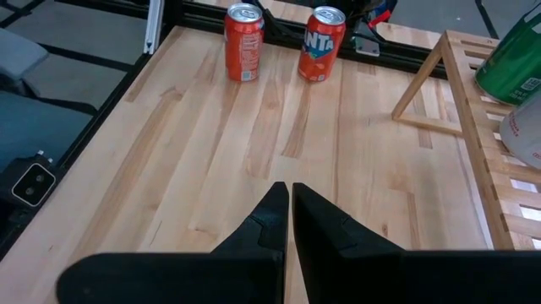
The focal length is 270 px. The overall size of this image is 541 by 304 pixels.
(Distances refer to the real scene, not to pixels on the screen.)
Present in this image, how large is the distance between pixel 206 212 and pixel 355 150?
0.826ft

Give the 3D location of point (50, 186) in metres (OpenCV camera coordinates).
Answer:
(-0.281, 0.048, 0.349)

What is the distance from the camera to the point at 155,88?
0.487m

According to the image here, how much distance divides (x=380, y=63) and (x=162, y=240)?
1.739 feet

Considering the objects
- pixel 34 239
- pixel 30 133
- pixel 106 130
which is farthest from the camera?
pixel 30 133

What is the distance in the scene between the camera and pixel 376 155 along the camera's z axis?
446 mm

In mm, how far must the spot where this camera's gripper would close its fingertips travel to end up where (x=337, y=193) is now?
307

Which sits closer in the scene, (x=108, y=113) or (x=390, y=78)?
(x=108, y=113)

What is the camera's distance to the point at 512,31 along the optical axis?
0.263 meters

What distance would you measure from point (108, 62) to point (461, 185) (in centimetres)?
201.8

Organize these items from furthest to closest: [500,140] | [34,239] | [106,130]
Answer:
[106,130] > [34,239] > [500,140]

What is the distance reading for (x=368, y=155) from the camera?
44.4cm

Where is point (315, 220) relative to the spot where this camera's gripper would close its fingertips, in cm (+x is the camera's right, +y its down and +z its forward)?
(0.2, 0.0, -3.7)

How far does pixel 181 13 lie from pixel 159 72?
0.168 meters

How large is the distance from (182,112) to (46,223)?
0.236 metres

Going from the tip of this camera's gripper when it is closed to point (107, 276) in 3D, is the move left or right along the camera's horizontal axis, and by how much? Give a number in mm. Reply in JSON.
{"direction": "left", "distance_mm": 31}

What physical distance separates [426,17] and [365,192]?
2.701 metres

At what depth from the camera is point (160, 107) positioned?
1.514 ft

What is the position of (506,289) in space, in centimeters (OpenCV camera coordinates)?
(3.1, 1.8, 3.6)

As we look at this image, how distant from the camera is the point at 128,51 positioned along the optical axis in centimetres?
187.0

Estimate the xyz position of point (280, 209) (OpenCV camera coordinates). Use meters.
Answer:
(0.003, 0.018, 0.081)

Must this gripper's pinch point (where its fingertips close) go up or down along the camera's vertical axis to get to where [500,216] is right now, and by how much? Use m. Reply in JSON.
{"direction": "down", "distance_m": 0.035}

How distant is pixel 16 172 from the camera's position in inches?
12.37

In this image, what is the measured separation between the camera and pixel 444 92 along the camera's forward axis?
1.816 ft

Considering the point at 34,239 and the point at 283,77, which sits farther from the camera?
the point at 283,77

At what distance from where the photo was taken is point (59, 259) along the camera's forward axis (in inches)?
12.40

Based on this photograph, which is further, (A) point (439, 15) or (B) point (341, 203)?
(A) point (439, 15)
